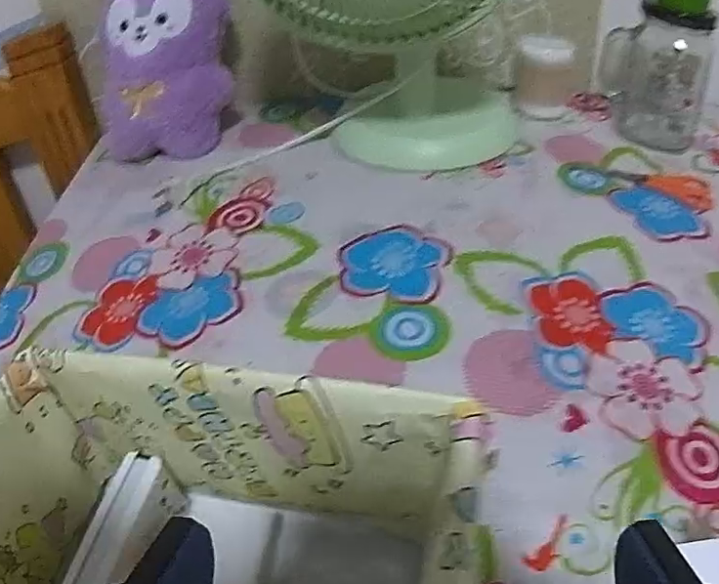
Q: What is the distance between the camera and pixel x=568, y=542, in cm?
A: 24.9
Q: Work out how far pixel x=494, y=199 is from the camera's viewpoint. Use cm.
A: 45.8
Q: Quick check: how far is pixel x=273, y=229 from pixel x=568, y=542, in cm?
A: 30.6
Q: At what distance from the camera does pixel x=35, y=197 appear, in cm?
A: 69.4
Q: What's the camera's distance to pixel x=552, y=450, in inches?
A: 11.3
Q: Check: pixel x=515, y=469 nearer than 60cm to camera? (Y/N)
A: Y.
